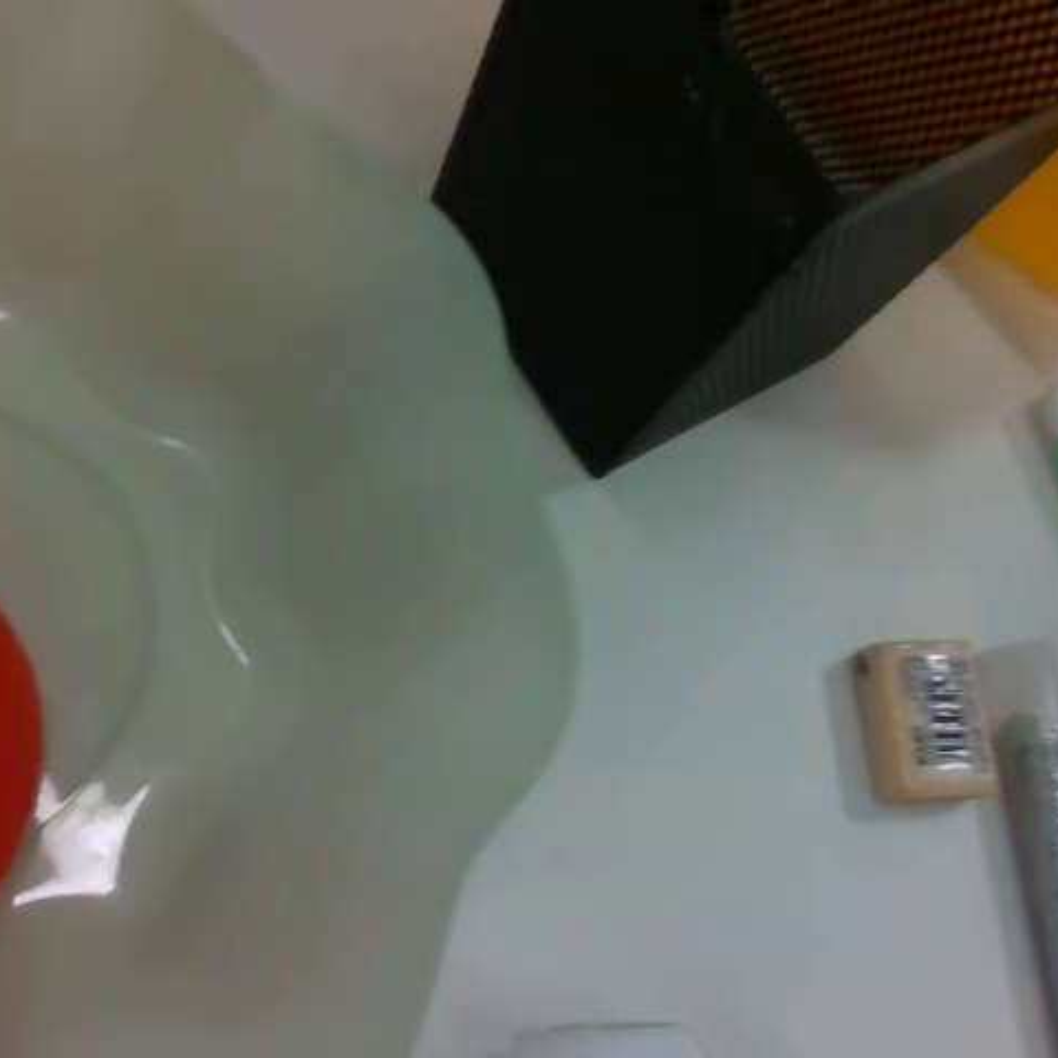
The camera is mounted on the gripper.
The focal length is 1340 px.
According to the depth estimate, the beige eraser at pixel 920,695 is twenty-seven centimetres from the camera.
